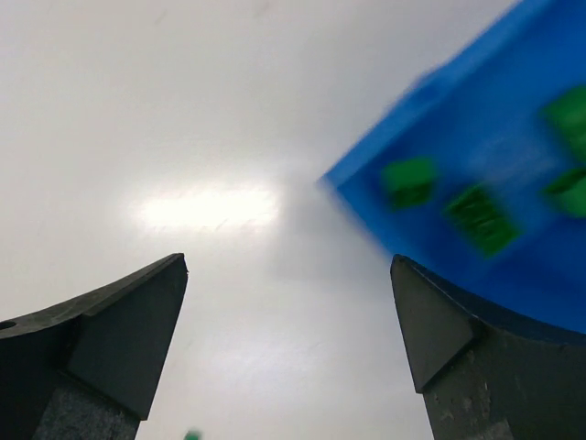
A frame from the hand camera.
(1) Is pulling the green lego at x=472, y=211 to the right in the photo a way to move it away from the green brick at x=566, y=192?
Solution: No
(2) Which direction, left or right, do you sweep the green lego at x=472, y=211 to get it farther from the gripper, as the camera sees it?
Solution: Right
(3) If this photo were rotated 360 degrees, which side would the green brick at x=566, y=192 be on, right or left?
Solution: Right
